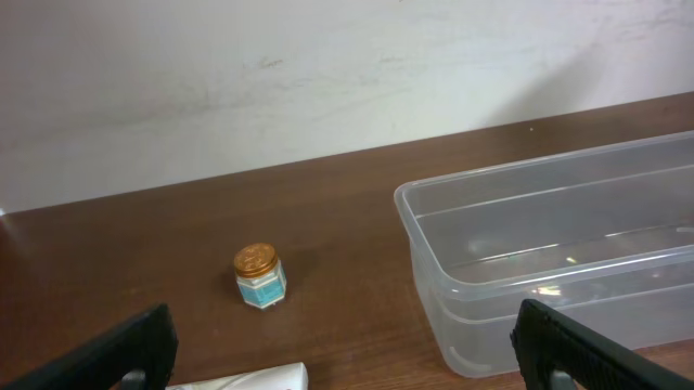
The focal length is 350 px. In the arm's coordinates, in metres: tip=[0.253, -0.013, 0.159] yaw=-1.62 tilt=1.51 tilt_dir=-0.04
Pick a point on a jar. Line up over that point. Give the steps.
Jar: pixel (261, 281)
Spot straight below the gripper: below the picture
Offset right in the picture ≈ -0.096 m
Offset up in the picture ≈ 0.171 m
Picture right, in the arm's axes = (cos(yaw), sin(yaw)) = (cos(-1.62), sin(-1.62)) = (-0.049, -0.999)
Picture up, in the arm's axes = (-sin(yaw), cos(yaw)) = (0.999, -0.049)
Move = offset right * picture right + offset up * picture up = -0.096 * (-0.049, -0.999) + 0.171 * (0.999, -0.049) = (0.176, 0.088) m
Goal = tip + move = (0.253, -0.013) + (0.176, 0.088) = (0.429, 0.075) m
Distance to move = sqrt(0.176^2 + 0.088^2) = 0.197 m
Lined up already (within 0.02 m)? 0.197 >= 0.02, so no
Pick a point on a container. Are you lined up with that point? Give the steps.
Container: pixel (560, 229)
Spot straight below the gripper: below the picture
Offset right in the picture ≈ 0.189 m
Offset up in the picture ≈ 0.215 m
Picture right, in the arm's axes = (cos(yaw), sin(yaw)) = (cos(-1.62), sin(-1.62)) = (-0.049, -0.999)
Picture up, in the arm's axes = (-sin(yaw), cos(yaw)) = (0.999, -0.049)
Move = offset right * picture right + offset up * picture up = 0.189 * (-0.049, -0.999) + 0.215 * (0.999, -0.049) = (0.206, -0.199) m
Goal = tip + move = (0.253, -0.013) + (0.206, -0.199) = (0.459, -0.212) m
Distance to move = sqrt(0.206^2 + (-0.199)^2) = 0.286 m
Lined up (within 0.02 m)? 0.286 >= 0.02, so no
